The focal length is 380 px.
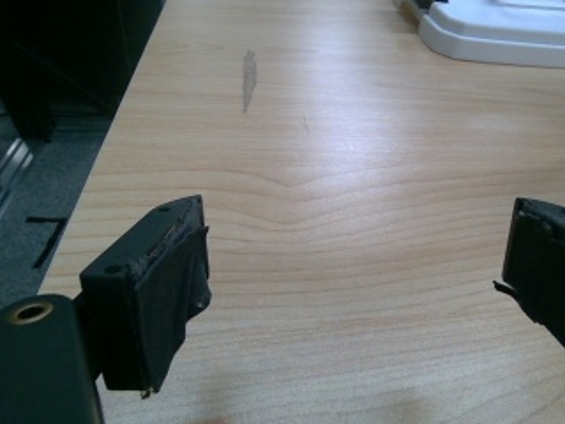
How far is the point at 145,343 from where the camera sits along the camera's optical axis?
6.9 centimetres

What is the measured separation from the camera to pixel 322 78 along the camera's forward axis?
0.899 ft

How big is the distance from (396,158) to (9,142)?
1398 mm

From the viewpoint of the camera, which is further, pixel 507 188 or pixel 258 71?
pixel 258 71

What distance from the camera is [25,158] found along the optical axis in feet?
4.06

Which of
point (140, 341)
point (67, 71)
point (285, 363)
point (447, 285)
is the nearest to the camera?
point (140, 341)

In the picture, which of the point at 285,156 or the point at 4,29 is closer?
the point at 285,156

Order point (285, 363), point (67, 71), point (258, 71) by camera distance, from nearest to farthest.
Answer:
point (285, 363), point (258, 71), point (67, 71)

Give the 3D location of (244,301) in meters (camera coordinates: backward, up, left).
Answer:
(-0.142, -0.033, 0.013)

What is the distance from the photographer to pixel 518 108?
0.26 metres

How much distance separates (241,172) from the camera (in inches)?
7.66

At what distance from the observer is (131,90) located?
24.8 centimetres

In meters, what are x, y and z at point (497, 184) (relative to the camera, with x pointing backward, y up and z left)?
(-0.196, 0.015, -0.116)

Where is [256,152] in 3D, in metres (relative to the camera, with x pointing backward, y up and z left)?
(-0.207, 0.032, 0.013)

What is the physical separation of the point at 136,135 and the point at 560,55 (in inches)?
13.46

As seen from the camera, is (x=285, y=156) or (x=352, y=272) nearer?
(x=352, y=272)

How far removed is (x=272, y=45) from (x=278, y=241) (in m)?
0.21

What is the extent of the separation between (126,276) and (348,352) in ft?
0.29

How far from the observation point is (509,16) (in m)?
0.31

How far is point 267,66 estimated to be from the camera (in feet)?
0.93

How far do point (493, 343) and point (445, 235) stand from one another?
0.171ft

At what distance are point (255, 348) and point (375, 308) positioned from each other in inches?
1.82

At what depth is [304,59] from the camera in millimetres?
297
